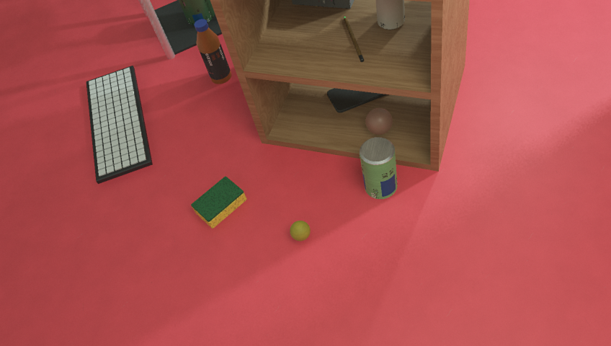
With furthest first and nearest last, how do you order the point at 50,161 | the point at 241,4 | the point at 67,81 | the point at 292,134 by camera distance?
the point at 67,81 → the point at 50,161 → the point at 292,134 → the point at 241,4

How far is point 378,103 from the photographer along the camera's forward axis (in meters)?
1.273

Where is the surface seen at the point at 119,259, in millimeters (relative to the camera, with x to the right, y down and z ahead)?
(-380, 177, 1159)

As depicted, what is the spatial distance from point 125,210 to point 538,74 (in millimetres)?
959

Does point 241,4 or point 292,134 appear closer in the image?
point 241,4

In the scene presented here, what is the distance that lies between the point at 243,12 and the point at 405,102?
415 mm

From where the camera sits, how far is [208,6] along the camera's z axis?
154.5 cm

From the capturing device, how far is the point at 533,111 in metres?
1.207

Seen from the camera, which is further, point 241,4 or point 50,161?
point 50,161

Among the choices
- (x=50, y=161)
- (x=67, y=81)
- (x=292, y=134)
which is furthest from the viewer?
(x=67, y=81)

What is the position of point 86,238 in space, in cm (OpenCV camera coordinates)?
(-46.4, 13.8, 120.7)

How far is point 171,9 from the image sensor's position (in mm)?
1646

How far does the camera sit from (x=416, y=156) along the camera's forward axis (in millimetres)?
1168

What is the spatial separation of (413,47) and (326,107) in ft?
0.955

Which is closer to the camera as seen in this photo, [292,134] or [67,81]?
[292,134]

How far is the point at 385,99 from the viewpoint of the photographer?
4.186 feet

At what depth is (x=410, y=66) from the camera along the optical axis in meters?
1.033

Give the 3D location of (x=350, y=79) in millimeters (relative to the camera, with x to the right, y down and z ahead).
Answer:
(82, -170, 1039)

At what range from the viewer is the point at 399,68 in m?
1.035

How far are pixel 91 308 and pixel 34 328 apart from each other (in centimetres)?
11.6

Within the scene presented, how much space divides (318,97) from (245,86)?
233 millimetres

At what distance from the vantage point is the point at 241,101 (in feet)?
4.517

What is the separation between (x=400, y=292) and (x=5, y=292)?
79.6 centimetres
